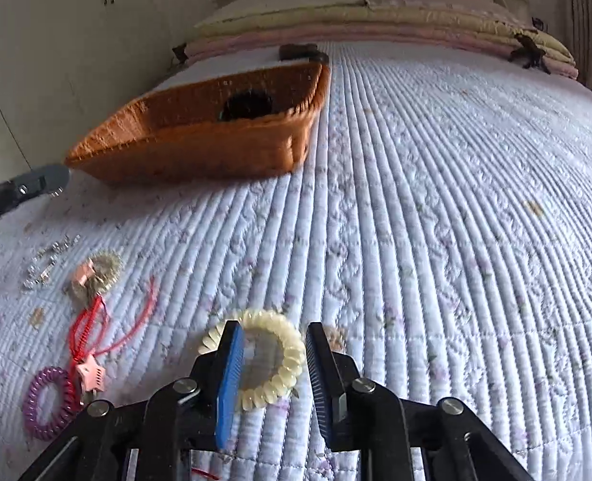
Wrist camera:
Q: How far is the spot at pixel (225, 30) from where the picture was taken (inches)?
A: Around 37.2in
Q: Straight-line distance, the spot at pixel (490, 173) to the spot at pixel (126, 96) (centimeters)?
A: Around 179.3cm
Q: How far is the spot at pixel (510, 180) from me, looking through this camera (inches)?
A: Around 8.6in
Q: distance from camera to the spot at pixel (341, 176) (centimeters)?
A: Around 24.4cm
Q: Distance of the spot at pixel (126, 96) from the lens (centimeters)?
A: Around 136.2cm
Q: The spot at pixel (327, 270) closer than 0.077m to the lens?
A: No
